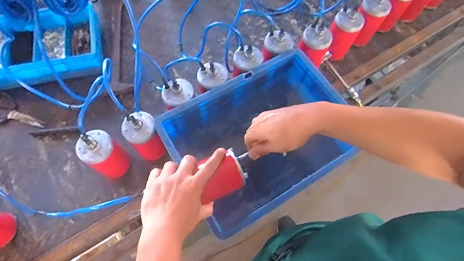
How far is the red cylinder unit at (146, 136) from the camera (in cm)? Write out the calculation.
Opposite edges: (134, 111), (153, 161)
Actual size ≈ 12.6 cm
Size in the image = √((153 - 134)² + (161 - 111)²) = 53 px
Focal length ≈ 280 px
Distance = focal length · actual size / size in the image = 280 · 12.6 / 53 = 66.6 cm
